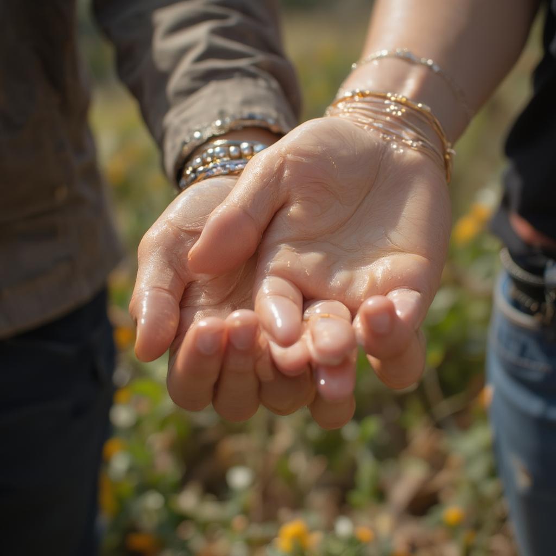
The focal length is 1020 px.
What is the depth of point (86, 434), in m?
0.585
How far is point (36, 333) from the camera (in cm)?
55.8
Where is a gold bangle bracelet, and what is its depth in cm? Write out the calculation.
Location: (393, 113)
Opposite edges: (342, 94), (454, 151)
Size in pixels = sqrt((454 - 342)^2 + (151 - 94)^2) = 126 px
True size ≈ 6.2 cm
Depth = focal length * true size / size in pixels = 1020 * 6.2 / 126 = 50.2 cm
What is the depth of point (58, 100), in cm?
55.3
